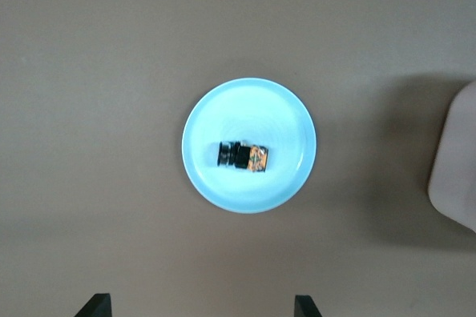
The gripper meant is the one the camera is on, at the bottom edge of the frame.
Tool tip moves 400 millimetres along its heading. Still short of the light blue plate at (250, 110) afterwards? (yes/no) No
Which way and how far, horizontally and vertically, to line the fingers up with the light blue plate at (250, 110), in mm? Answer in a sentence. In the plane at right angles to the fingers, the tool must move to align with the light blue plate at (250, 110) by 49 millimetres to the right and 155 millimetres up.
